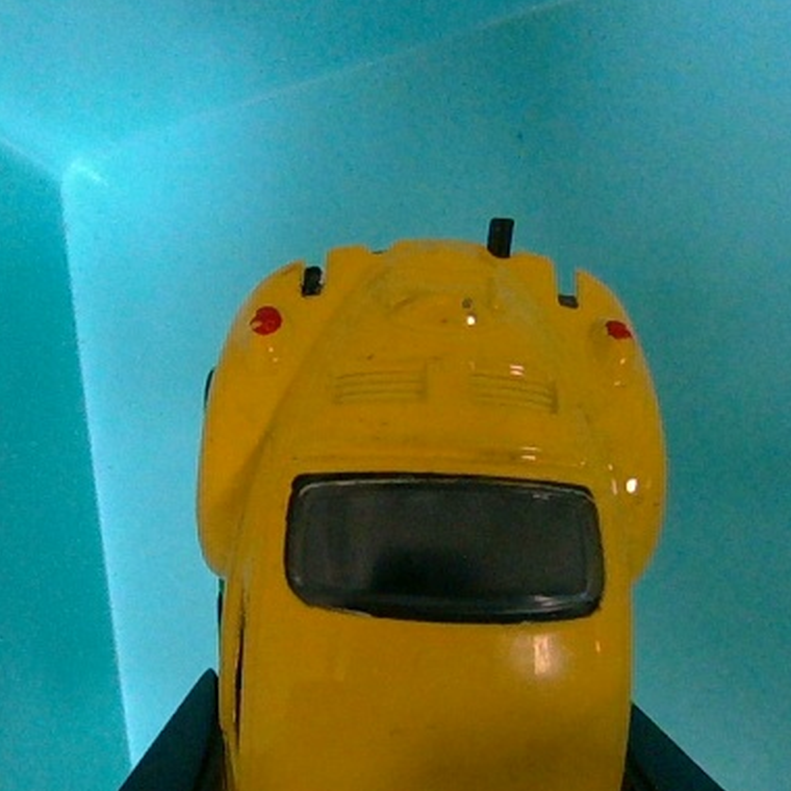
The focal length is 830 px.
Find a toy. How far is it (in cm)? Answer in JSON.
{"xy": [423, 615], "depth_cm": 6.6}
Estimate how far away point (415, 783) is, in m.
0.07
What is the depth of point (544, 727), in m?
0.07
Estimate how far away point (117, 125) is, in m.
0.20
